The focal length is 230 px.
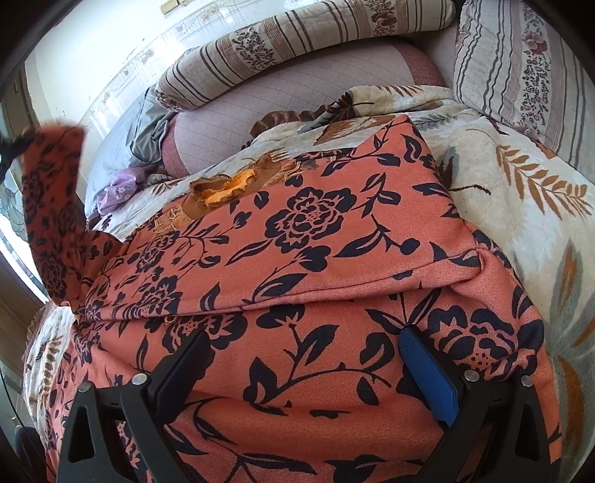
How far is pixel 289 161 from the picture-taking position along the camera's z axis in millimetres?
257

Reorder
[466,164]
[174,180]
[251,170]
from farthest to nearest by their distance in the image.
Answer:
[174,180], [251,170], [466,164]

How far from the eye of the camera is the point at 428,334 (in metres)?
0.091

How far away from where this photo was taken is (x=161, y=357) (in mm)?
130

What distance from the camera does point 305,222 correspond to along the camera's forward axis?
16.2cm

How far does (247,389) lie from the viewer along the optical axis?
3.92 inches

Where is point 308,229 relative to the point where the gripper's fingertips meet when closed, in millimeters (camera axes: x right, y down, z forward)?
(4, -59, 27)

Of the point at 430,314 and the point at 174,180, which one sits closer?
the point at 430,314

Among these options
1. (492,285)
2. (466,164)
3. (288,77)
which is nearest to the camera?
(492,285)

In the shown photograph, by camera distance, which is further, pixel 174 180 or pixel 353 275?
pixel 174 180

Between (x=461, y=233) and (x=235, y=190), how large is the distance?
0.239 metres

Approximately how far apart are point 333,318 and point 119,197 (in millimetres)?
715

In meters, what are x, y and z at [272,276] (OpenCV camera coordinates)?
(-0.017, 0.009, 0.135)

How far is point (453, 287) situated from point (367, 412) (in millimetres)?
70

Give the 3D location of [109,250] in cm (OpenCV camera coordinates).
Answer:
(-34.3, -1.9, 30.0)

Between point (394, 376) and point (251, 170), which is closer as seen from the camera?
point (394, 376)

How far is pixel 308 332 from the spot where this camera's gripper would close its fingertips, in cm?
1.7

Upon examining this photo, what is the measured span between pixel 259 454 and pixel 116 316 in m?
0.208

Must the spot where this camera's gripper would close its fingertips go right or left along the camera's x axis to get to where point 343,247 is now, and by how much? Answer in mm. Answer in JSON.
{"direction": "right", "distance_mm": 23}

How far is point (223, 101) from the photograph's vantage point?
432 mm

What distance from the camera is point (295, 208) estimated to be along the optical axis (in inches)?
7.03

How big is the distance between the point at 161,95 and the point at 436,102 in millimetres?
609

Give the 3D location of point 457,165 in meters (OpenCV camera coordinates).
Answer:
(0.141, -0.087, 0.157)

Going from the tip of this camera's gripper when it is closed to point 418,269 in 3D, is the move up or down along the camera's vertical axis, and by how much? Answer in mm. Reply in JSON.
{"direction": "up", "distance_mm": 33}

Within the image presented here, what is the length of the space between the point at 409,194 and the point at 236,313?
13.6 centimetres

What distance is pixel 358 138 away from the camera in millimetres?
291

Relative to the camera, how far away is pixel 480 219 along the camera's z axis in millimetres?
119
